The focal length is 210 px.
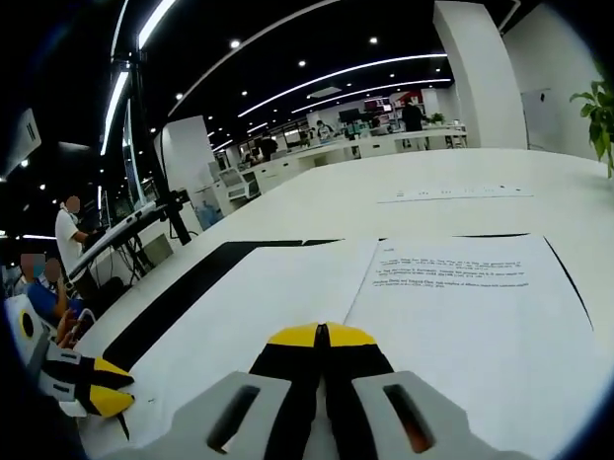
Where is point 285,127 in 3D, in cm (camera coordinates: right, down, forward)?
(-65.3, -301.9, 562.8)

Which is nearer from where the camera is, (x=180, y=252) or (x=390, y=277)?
(x=390, y=277)

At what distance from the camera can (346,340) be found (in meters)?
0.084

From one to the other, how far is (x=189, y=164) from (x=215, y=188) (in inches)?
56.89

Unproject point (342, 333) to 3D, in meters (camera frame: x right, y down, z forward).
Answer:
(0.016, 0.050, 0.090)

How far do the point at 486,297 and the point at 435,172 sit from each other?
0.414 meters

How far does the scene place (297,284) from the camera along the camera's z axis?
190mm

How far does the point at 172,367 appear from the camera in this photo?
0.404ft

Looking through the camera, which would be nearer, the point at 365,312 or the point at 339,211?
the point at 365,312

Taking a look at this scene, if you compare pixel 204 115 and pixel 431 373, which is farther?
pixel 204 115

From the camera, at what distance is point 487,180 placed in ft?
0.951

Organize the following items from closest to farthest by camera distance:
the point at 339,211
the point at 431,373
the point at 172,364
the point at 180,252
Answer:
the point at 431,373 → the point at 172,364 → the point at 339,211 → the point at 180,252

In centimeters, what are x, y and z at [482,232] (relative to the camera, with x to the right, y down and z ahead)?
(19.0, 0.1, 16.8)

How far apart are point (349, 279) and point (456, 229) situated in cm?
14.3

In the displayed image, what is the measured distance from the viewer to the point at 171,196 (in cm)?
47.7

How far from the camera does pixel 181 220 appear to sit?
20.81 inches

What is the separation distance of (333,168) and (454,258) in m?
0.737

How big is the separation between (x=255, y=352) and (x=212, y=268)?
7.80 inches

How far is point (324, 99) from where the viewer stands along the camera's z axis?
210.47 inches

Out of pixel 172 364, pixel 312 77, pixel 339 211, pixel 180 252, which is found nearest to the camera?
pixel 172 364

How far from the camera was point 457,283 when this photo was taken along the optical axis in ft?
0.386

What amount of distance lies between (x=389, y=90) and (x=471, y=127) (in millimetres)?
4551

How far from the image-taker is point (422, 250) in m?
0.167
